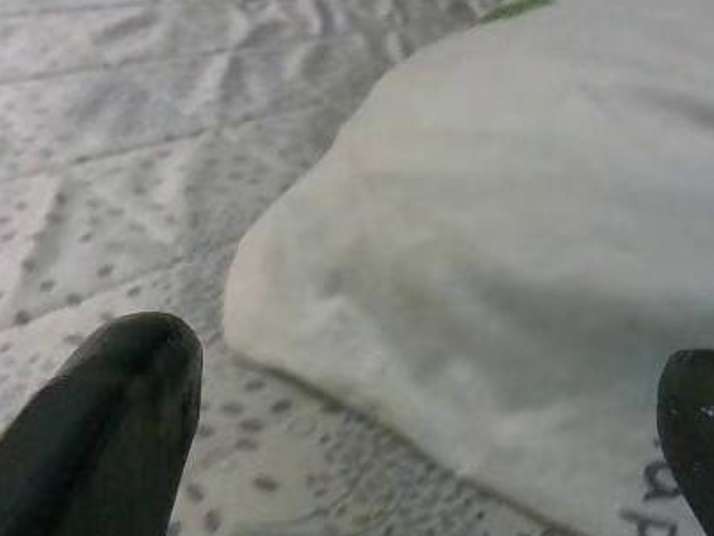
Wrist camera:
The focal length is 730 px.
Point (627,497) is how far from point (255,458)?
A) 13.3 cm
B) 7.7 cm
A
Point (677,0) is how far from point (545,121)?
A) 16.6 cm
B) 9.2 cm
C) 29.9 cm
B
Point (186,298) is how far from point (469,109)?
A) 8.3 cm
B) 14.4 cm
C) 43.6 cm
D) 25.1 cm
B
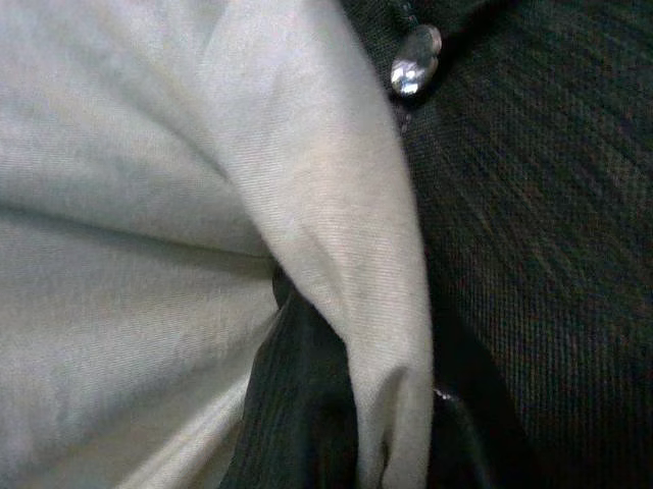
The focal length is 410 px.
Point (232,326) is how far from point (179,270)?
1.6 cm.
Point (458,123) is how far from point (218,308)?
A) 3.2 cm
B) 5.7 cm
B
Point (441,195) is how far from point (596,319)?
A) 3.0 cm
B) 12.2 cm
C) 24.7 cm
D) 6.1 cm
A
